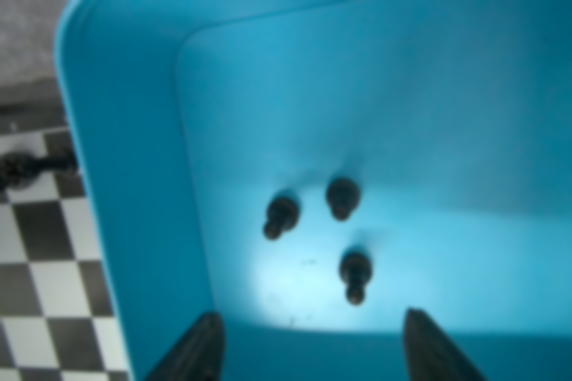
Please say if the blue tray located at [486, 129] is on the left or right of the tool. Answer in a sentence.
It's right for the blue tray located at [486, 129].
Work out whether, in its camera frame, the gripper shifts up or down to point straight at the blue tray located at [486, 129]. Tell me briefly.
Up from the camera's view.
